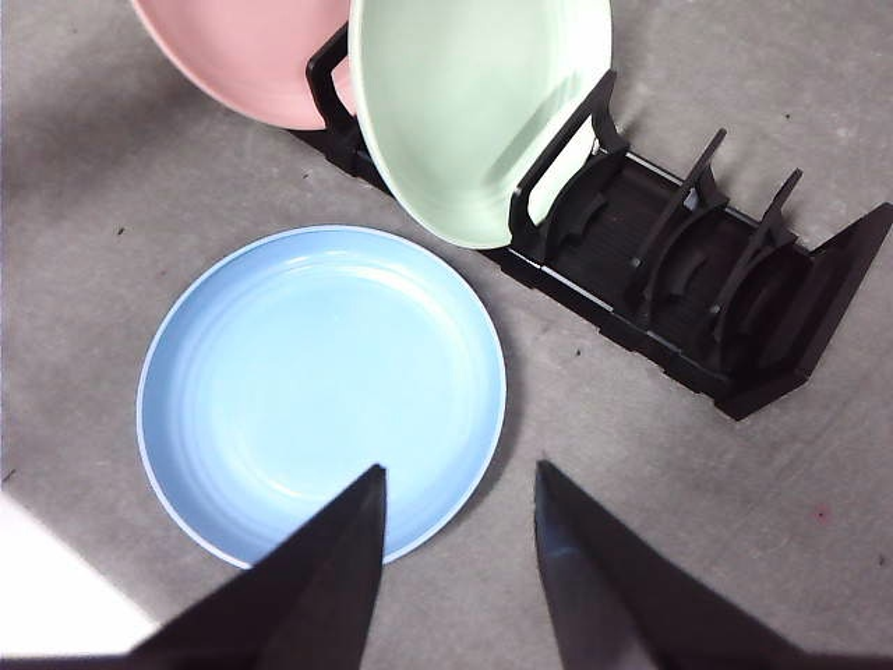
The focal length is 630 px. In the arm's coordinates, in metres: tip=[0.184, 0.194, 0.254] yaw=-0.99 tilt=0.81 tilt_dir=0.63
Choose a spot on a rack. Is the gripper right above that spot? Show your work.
Rack: at (696, 278)
Going straight down, the gripper lands at: (478, 575)
Offset right in the picture ≈ 0.139 m
Offset up in the picture ≈ 0.175 m
Picture right, in the arm's axes = (cos(yaw), sin(yaw)) = (cos(-0.99), sin(-0.99)) = (0.549, -0.836)
Picture up, in the arm's axes = (-sin(yaw), cos(yaw)) = (0.836, 0.549)
Move = offset right × picture right + offset up × picture up = 0.139 × (0.549, -0.836) + 0.175 × (0.836, 0.549) = (0.223, -0.020) m
Goal = tip + move = (0.184, 0.194) + (0.223, -0.020) = (0.407, 0.174) m
Length of the move = √(0.223² + (-0.020)²) = 0.224 m
Lined up (within 0.02 m)? 0.224 ≥ 0.02, so no
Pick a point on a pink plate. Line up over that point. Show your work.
Pink plate: at (258, 49)
Going straight down, the gripper lands at: (478, 575)
Offset right in the picture ≈ -0.135 m
Offset up in the picture ≈ 0.301 m
Picture right, in the arm's axes = (cos(yaw), sin(yaw)) = (cos(-0.99), sin(-0.99)) = (0.549, -0.836)
Picture up, in the arm's axes = (-sin(yaw), cos(yaw)) = (0.836, 0.549)
Move = offset right × picture right + offset up × picture up = -0.135 × (0.549, -0.836) + 0.301 × (0.836, 0.549) = (0.178, 0.278) m
Goal = tip + move = (0.184, 0.194) + (0.178, 0.278) = (0.362, 0.472) m
Length of the move = √(0.178² + 0.278²) = 0.330 m
Lined up before moving (within 0.02 m)? 0.330 ≥ 0.02, so no
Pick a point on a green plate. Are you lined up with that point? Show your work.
Green plate: at (473, 113)
Going straight down, the gripper lands at: (478, 575)
Offset right in the picture ≈ 0.000 m
Offset up in the picture ≈ 0.253 m
Picture right, in the arm's axes = (cos(yaw), sin(yaw)) = (cos(-0.99), sin(-0.99)) = (0.549, -0.836)
Picture up, in the arm's axes = (-sin(yaw), cos(yaw)) = (0.836, 0.549)
Move = offset right × picture right + offset up × picture up = 0.000 × (0.549, -0.836) + 0.253 × (0.836, 0.549) = (0.212, 0.139) m
Goal = tip + move = (0.184, 0.194) + (0.212, 0.139) = (0.396, 0.333) m
Length of the move = √(0.212² + 0.139²) = 0.254 m
Lined up (within 0.02 m)? 0.254 ≥ 0.02, so no
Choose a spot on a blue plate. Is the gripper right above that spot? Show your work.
Blue plate: at (321, 390)
Going straight down, the gripper lands at: (478, 575)
Offset right in the picture ≈ -0.092 m
Offset up in the picture ≈ 0.101 m
Picture right, in the arm's axes = (cos(yaw), sin(yaw)) = (cos(-0.99), sin(-0.99)) = (0.549, -0.836)
Picture up, in the arm's axes = (-sin(yaw), cos(yaw)) = (0.836, 0.549)
Move = offset right × picture right + offset up × picture up = -0.092 × (0.549, -0.836) + 0.101 × (0.836, 0.549) = (0.034, 0.132) m
Goal = tip + move = (0.184, 0.194) + (0.034, 0.132) = (0.218, 0.326) m
Length of the move = √(0.034² + 0.132²) = 0.136 m
Lined up (within 0.02 m)? 0.136 ≥ 0.02, so no
